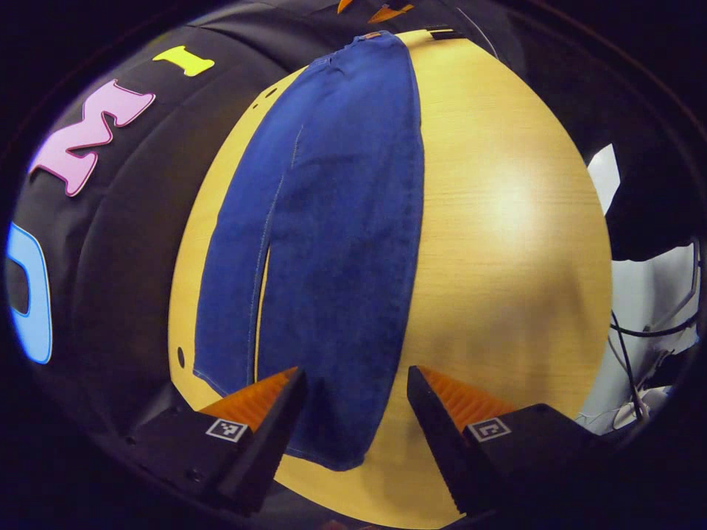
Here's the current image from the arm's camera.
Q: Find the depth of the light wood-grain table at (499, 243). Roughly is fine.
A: 13 centimeters
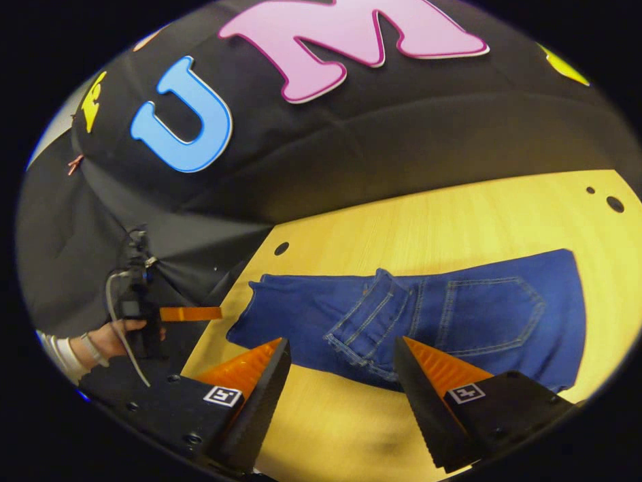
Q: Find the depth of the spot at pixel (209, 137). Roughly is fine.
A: 38 centimeters
